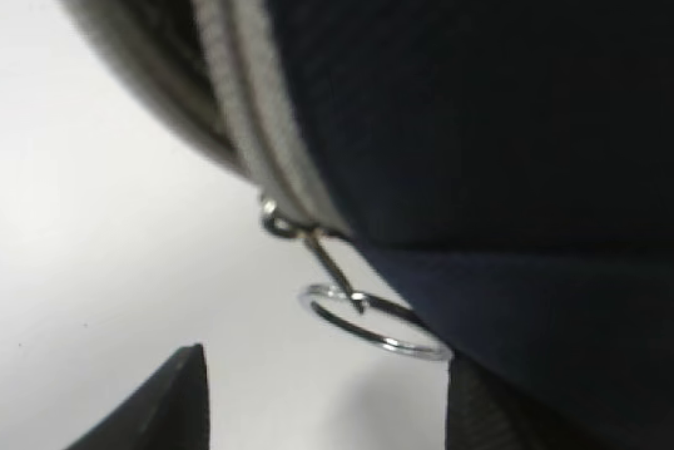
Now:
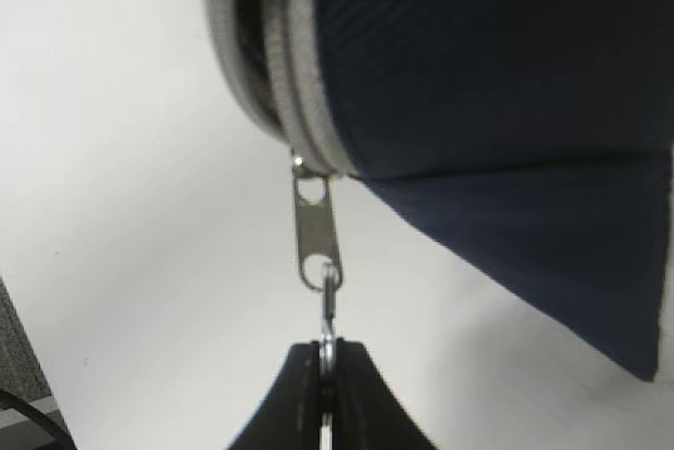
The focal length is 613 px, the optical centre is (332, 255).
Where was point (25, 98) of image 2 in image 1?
[28, 160]
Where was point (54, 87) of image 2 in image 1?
[60, 151]
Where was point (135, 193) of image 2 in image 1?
[124, 268]
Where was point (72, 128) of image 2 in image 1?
[69, 194]
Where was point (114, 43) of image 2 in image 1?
[129, 111]
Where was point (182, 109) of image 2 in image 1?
[188, 182]
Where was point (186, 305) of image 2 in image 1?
hidden
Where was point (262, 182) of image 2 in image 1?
[264, 265]
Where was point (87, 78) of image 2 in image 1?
[95, 144]
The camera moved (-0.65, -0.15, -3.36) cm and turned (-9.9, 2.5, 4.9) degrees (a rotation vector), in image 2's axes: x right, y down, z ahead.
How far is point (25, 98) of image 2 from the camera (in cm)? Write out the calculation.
Same point in image 1: (28, 160)
Lens distortion: small
With the camera's turn undone = (28, 160) rotated by (9.9, -2.5, -4.9) degrees = (-31, 74)
Disparity in x = -31 − 25 = -56 px
Pixels from centre = -31 − 332 = -363 px
Depth = (focal length × move right − pixels from centre × move ahead) / disparity = (613 × (-0.65) − (-363) × (-3.36)) / (-56) = (-398.45 − 1219.68) / (-56) = -1618.13 / (-56) = 28.9 cm
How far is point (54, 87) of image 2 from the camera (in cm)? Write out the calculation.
Same point in image 1: (60, 151)
Lens distortion: small
With the camera's turn undone = (60, 151) rotated by (9.9, -2.5, -4.9) degrees = (1, 61)
Disparity in x = 1 − 54 = -53 px
Pixels from centre = 1 − 332 = -331 px
Depth = (focal length × move right − pixels from centre × move ahead) / disparity = (613 × (-0.65) − (-331) × (-3.36)) / (-53) = (-398.45 − 1112.16) / (-53) = -1510.61 / (-53) = 28.5 cm
